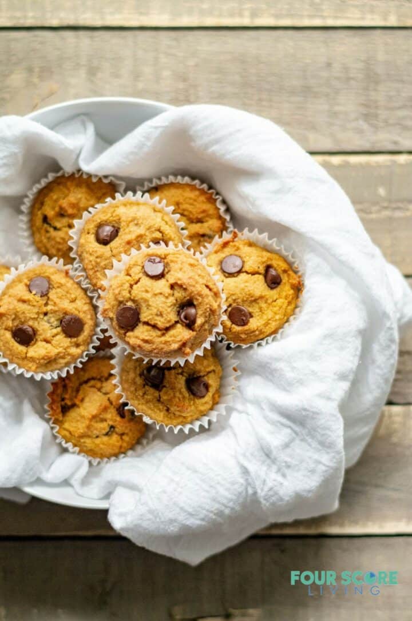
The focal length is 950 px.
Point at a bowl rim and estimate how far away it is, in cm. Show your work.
Pixel: (63, 488)
Opposite edges: (59, 504), (100, 97)
Apparent size = √((100 - 59)² + (504 - 97)²) = 409 px
Actual size ≈ 25.1 cm
Distance from the camera = focal length × actual size / apparent size = 950 × 25.1 / 409 = 58.3 cm
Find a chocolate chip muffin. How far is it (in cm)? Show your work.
Pixel: (163, 303)
Opposite edges: (105, 300), (220, 307)
Apparent size = √((220 - 105)² + (307 - 300)²) = 115 px
Actual size ≈ 6.3 cm
Distance from the camera = focal length × actual size / apparent size = 950 × 6.3 / 115 = 52.0 cm
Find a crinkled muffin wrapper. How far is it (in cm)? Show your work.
Pixel: (122, 343)
Opposite edges: (114, 262), (210, 348)
Apparent size = √((210 - 114)² + (348 - 262)²) = 129 px
Actual size ≈ 7.3 cm
Distance from the camera = focal length × actual size / apparent size = 950 × 7.3 / 129 = 53.8 cm
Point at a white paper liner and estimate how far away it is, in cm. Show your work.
Pixel: (214, 412)
Opposite edges: (115, 391), (236, 389)
Apparent size = √((236 - 115)² + (391 - 389)²) = 121 px
Actual size ≈ 7.4 cm
Distance from the camera = focal length × actual size / apparent size = 950 × 7.4 / 121 = 58.1 cm
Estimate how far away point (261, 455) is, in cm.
56.3
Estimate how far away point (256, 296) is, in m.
0.559
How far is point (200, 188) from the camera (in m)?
0.593
